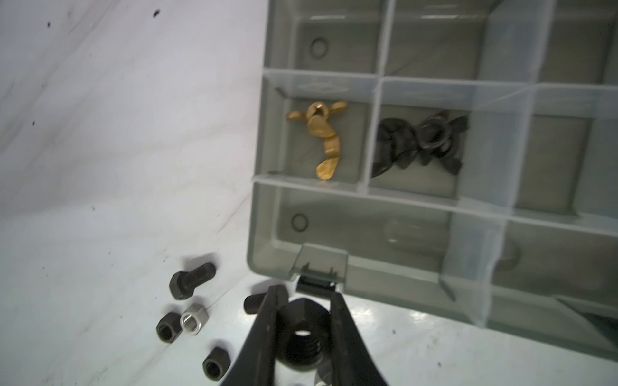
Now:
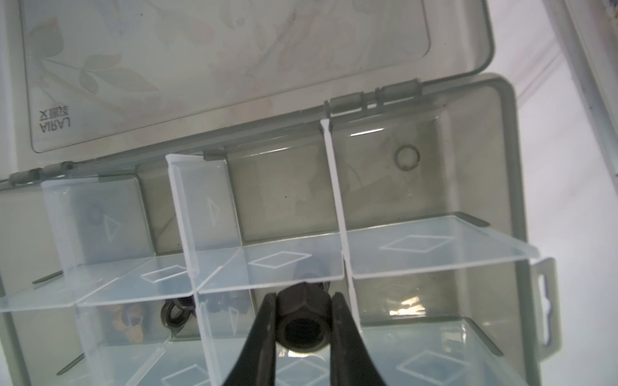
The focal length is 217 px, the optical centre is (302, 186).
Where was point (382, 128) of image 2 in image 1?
out of view
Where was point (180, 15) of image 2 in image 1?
out of view
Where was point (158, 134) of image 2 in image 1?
out of view
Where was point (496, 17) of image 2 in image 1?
out of view
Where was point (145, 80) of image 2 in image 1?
out of view
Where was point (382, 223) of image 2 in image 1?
out of view
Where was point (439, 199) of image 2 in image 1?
out of view
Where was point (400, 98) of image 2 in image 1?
out of view
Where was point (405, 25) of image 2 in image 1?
out of view
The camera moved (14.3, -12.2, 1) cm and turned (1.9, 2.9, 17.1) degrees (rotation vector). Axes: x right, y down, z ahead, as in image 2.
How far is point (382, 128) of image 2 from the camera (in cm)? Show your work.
In image 1: out of view, so can't triangulate
Estimated depth ≈ 13.7 cm
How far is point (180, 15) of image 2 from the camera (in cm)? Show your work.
In image 1: out of view, so can't triangulate
Estimated depth ≈ 14.8 cm
